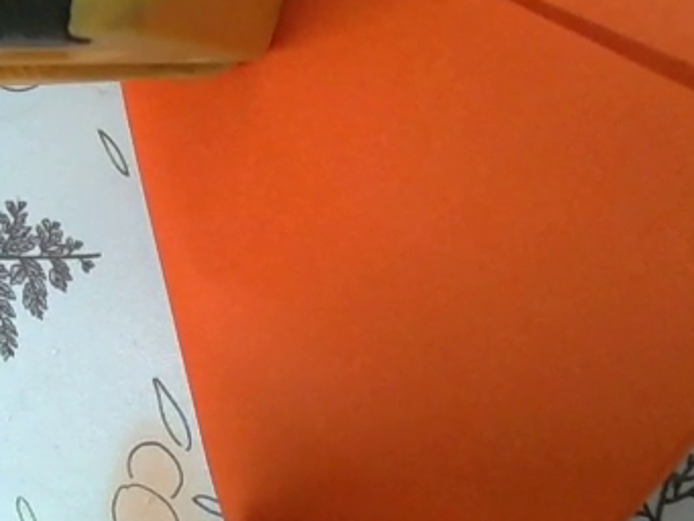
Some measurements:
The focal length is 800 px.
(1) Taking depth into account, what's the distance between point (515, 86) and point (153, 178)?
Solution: ~0.042 m
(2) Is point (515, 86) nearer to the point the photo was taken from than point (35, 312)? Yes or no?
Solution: Yes
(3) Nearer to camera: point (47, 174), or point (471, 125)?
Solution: It looks like point (471, 125) is nearer.
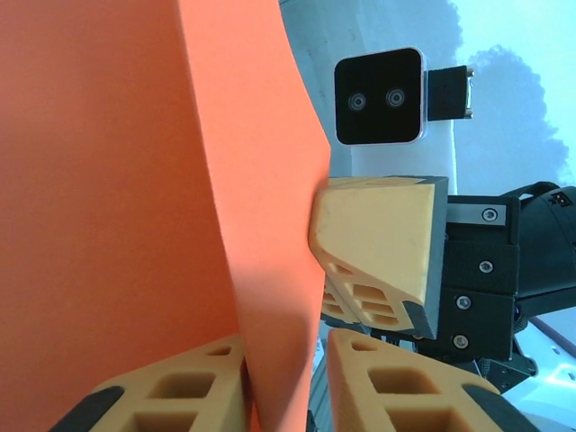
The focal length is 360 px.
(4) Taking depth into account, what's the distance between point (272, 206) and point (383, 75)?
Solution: ~0.117 m
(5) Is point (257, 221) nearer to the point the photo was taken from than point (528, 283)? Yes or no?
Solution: Yes
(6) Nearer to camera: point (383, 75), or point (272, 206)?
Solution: It looks like point (272, 206) is nearer.
